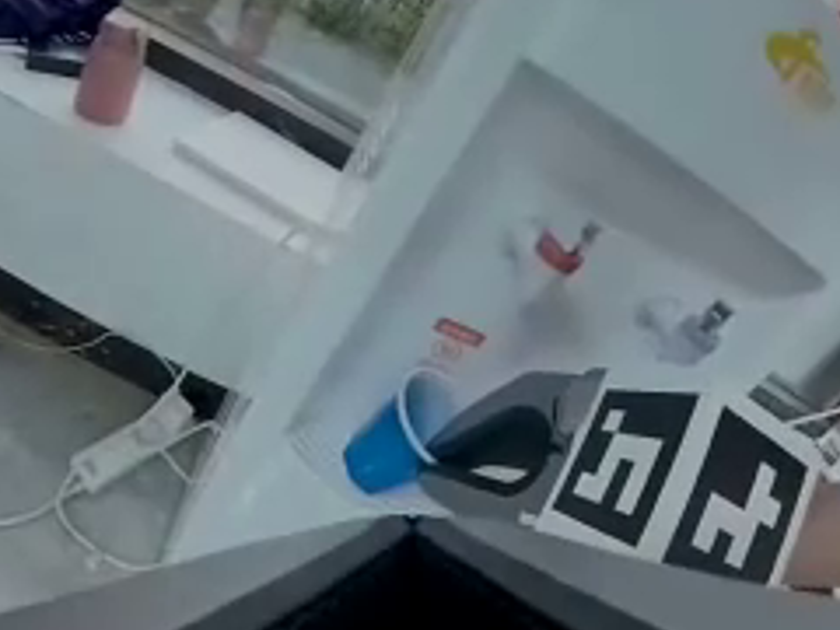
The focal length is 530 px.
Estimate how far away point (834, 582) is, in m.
0.175
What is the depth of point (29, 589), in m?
0.497
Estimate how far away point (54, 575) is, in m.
0.529
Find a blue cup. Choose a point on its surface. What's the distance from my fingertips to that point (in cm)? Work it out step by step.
Where the fingertips would meet: pixel (465, 503), depth ≈ 11.0 cm
Blue cup: pixel (386, 453), depth ≈ 32.4 cm
Ahead = object depth − fingertip depth = 32.4 − 11.0 = 21.4 cm
Right of the fingertips ≈ -3.5 cm
Down from the fingertips ≈ 6.9 cm
Straight-line distance = √(ahead² + right² + down²) = √(21.4² + (-3.5)² + 6.9²) = 22.8 cm
